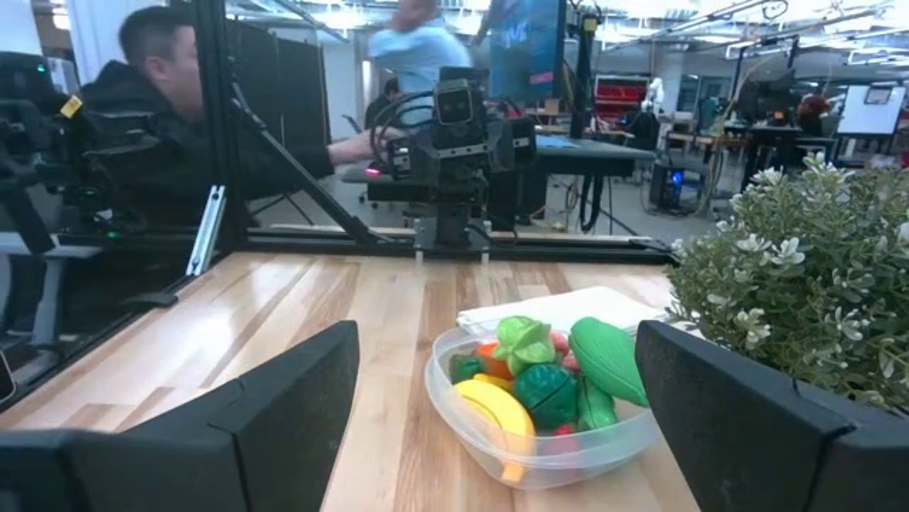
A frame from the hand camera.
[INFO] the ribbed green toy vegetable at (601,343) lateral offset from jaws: 10.4 cm to the right
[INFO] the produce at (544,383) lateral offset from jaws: 5.5 cm to the right
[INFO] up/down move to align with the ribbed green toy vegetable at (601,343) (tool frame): 13.3 cm down
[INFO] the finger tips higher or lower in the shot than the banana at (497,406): higher
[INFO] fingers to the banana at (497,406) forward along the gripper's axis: 18.6 cm
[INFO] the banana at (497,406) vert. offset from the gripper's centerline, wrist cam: 16.4 cm down
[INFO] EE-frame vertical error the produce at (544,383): 14.9 cm down
